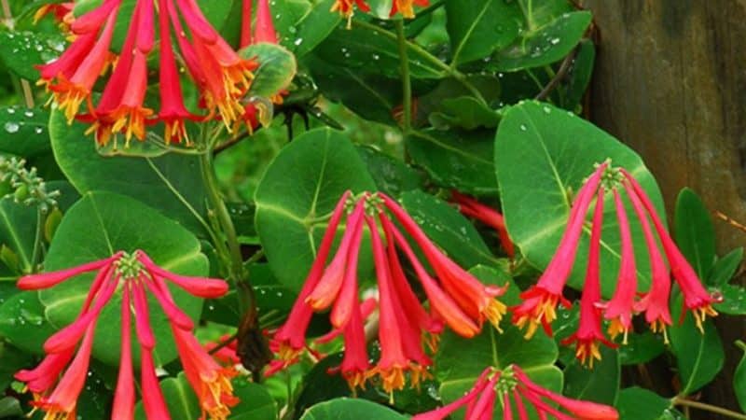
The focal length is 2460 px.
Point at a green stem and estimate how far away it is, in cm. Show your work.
Pixel: (229, 235)
Opposite edges: (203, 155), (250, 310)
Size in the image = √((250 − 203)² + (310 − 155)²) = 162 px
Actual size ≈ 4.1 cm
Distance from the camera = focal length × actual size ÷ size in the image = 2460 × 4.1 ÷ 162 = 62.3 cm
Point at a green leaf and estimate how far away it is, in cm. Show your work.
Pixel: (556, 178)
Opposite edges: (513, 107), (642, 288)
Size in the image = √((642 − 513)² + (288 − 107)²) = 222 px
Actual size ≈ 5.6 cm
Distance from the camera = focal length × actual size ÷ size in the image = 2460 × 5.6 ÷ 222 = 62.1 cm
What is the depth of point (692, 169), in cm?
69.0
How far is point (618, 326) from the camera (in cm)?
59.4
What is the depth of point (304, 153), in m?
0.611
